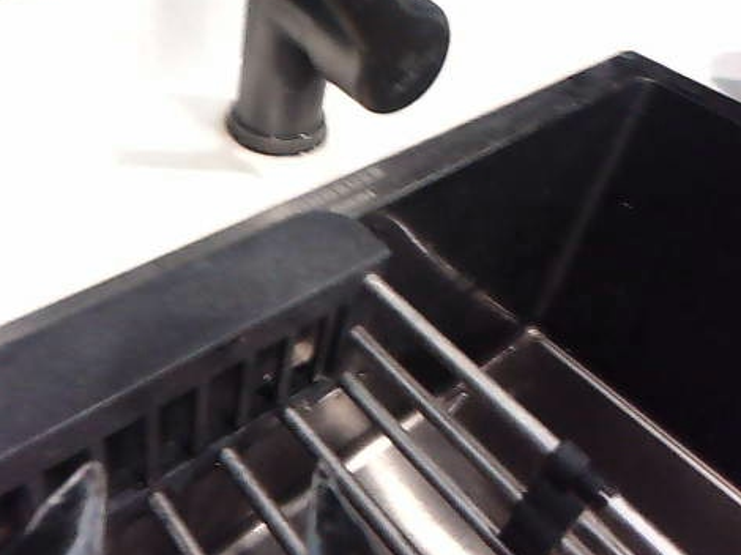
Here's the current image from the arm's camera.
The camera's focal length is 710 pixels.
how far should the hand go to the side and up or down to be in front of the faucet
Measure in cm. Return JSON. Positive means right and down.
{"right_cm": 1.7, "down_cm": -0.6}
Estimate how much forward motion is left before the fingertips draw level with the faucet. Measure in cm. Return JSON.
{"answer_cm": 20.5}
